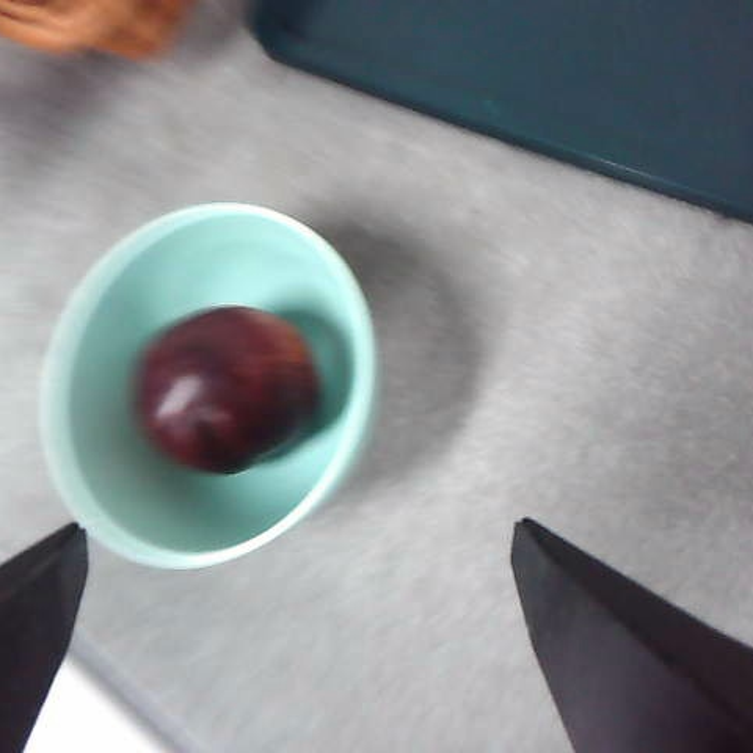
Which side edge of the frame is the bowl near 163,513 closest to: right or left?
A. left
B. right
A
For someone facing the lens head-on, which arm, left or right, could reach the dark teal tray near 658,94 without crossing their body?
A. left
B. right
A
